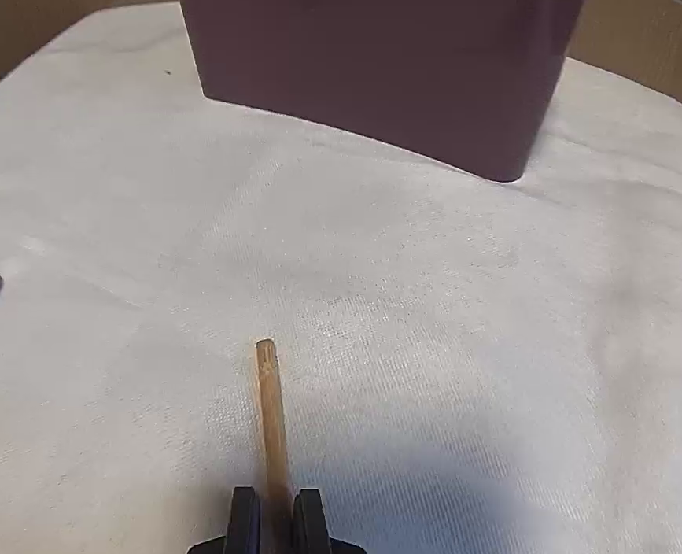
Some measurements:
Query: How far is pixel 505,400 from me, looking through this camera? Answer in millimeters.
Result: About 143 mm
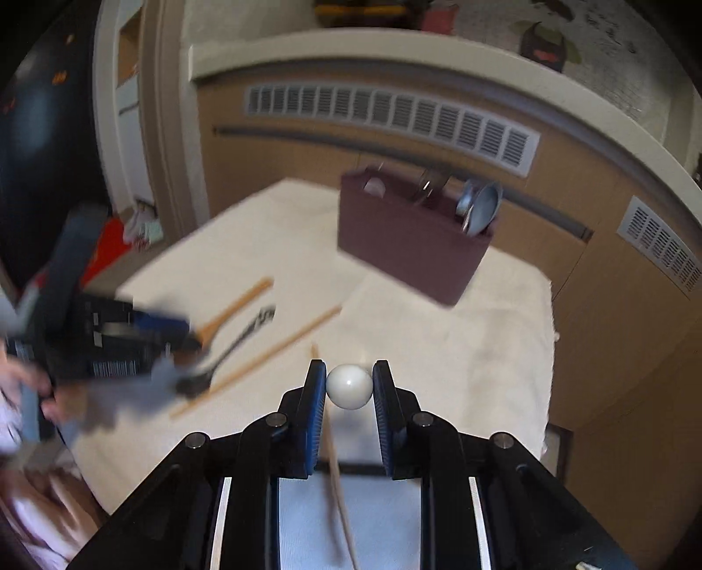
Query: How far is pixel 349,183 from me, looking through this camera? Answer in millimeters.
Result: About 287 mm
